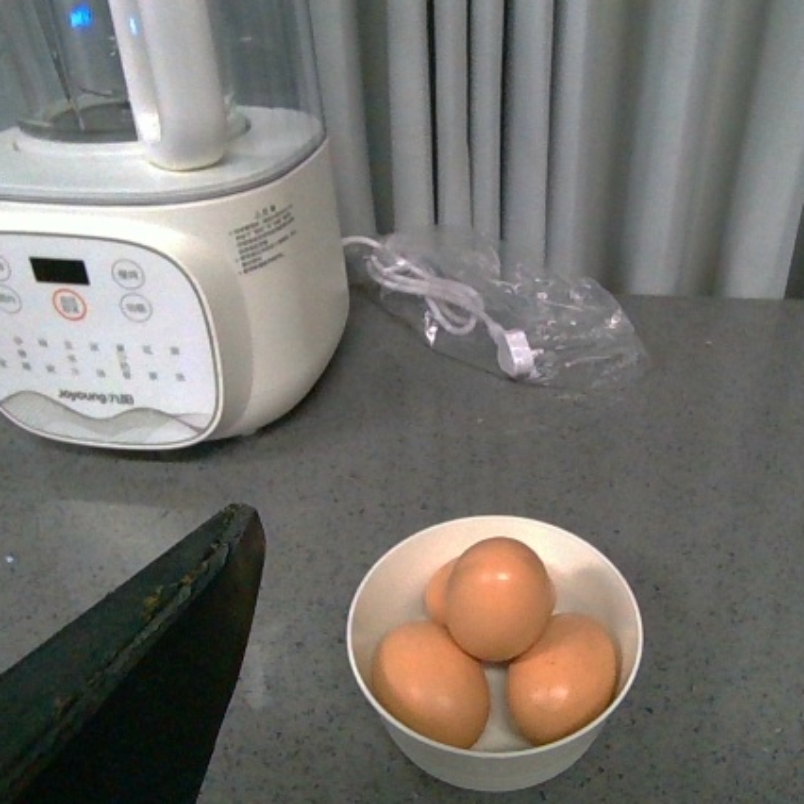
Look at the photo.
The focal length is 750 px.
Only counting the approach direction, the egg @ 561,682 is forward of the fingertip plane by 109 mm.
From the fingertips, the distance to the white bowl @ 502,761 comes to 198 mm.
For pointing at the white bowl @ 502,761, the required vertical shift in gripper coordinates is down.
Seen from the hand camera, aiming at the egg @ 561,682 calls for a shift down.
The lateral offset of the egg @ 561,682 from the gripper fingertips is 17 mm right.
